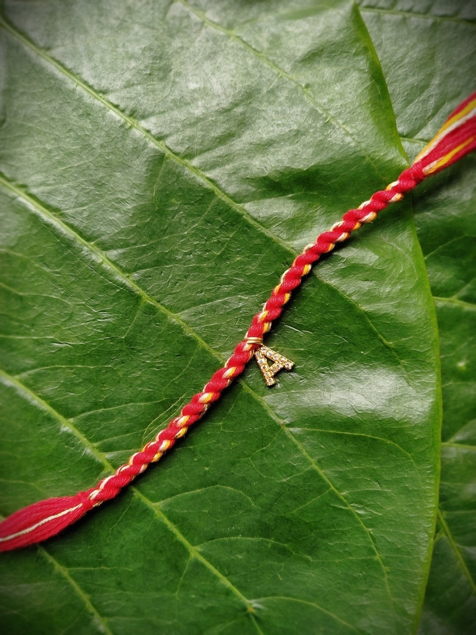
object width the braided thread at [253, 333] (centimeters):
0.5
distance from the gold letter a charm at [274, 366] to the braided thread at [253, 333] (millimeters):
12
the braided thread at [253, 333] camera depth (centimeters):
16.3
